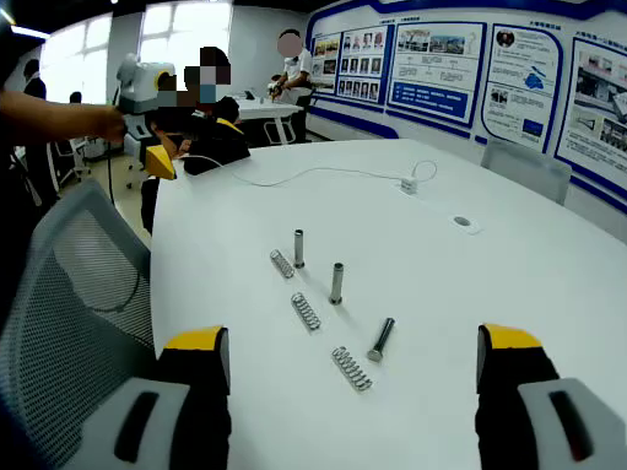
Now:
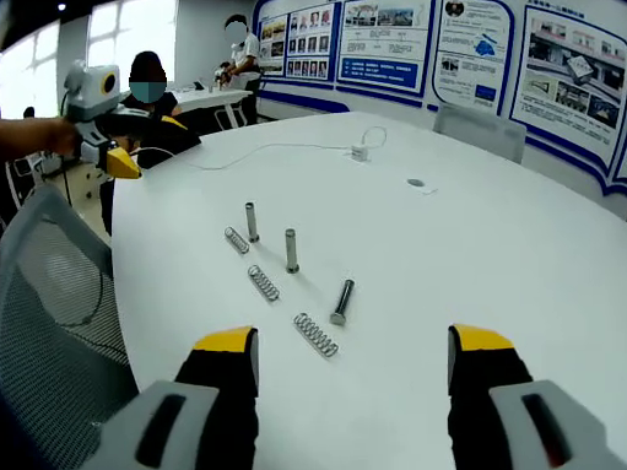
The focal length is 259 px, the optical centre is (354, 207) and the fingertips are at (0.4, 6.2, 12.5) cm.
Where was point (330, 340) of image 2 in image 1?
[365, 375]
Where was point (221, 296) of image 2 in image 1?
[261, 318]
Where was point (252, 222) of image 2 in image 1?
[299, 249]
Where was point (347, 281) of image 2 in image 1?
[388, 319]
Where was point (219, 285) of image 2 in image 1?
[260, 307]
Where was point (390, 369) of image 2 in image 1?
[419, 408]
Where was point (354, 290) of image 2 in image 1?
[394, 328]
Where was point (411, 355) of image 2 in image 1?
[440, 396]
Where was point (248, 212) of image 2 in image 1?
[297, 239]
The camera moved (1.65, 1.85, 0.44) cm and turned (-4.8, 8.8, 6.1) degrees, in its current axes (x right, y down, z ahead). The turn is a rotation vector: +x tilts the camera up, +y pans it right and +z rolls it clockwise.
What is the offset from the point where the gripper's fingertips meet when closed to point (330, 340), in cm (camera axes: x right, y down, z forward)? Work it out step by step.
In image 1: (365, 375)
Lens distortion: too large to triangulate
Depth by eye: about 22.0 cm
Right of the camera: about -2.2 cm
Down from the camera: about 12.5 cm
Offset = (right, down, depth) - fingertips = (-2.2, 12.5, 22.0) - (0.4, 6.2, 12.5) = (-2.6, 6.3, 9.5) cm
Is that point where the fingertips would close? no
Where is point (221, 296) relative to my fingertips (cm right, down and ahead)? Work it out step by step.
In image 1: (261, 318)
Lens distortion: too large to triangulate
Depth by eye: about 25.2 cm
Right of the camera: about -14.9 cm
Down from the camera: about 10.0 cm
Offset = (right, down, depth) - fingertips = (-14.9, 10.0, 25.2) - (0.4, 6.2, 12.5) = (-15.3, 3.8, 12.7) cm
Is that point where the fingertips would close? no
